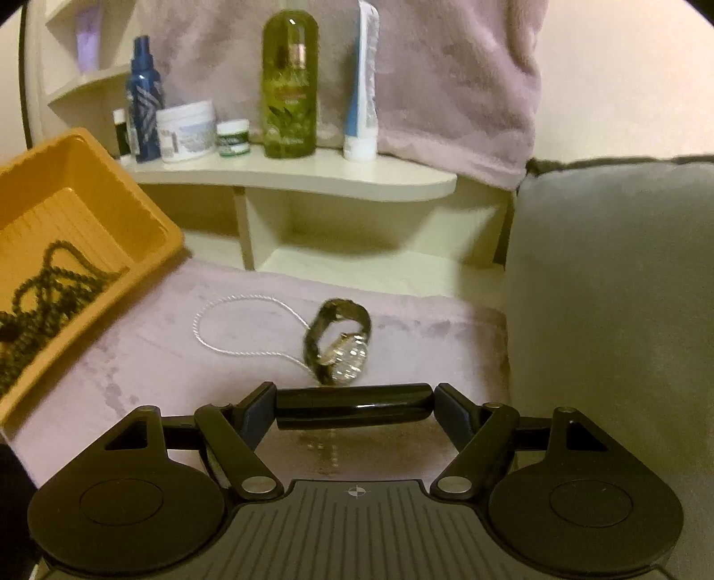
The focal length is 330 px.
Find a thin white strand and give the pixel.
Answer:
(253, 297)

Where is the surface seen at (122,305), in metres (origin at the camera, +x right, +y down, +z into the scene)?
(-0.212, -0.002, 0.252)

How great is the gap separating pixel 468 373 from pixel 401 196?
0.434 ft

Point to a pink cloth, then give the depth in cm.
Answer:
(134, 356), 21.1 cm

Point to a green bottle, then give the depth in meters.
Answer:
(291, 84), 0.223 meters

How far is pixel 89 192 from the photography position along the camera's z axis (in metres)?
0.268

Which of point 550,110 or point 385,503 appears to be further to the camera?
point 550,110

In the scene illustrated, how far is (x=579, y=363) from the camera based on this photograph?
130mm

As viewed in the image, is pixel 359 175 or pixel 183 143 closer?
pixel 359 175

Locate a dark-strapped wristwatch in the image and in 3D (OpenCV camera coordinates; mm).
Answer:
(343, 343), at (-6, 21, 196)

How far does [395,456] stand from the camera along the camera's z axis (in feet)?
0.562

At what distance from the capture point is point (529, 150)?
0.240 metres

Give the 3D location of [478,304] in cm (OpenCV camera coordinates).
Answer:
(11.0, -0.3, 28.3)

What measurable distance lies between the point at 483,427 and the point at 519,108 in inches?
10.18

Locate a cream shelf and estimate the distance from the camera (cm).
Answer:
(312,178), 23.4 cm

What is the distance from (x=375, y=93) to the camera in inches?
9.68

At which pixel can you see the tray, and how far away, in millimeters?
(147, 215), 275 millimeters

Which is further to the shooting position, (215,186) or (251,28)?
(215,186)

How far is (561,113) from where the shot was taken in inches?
9.19

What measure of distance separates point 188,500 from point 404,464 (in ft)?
0.466

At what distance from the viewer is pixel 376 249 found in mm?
349

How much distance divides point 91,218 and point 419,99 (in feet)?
1.183

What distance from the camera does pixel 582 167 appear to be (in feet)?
0.602
